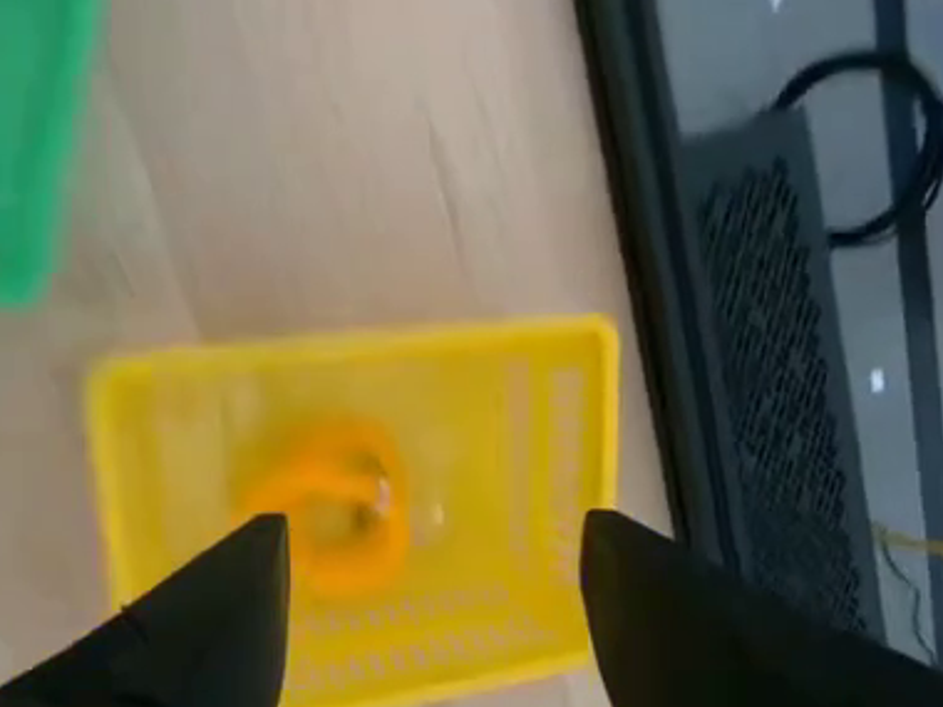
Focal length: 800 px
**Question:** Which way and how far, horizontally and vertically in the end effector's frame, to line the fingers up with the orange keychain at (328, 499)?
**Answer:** 0.8 in left / 2.8 in down

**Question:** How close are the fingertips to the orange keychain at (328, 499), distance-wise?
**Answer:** 6.6 in

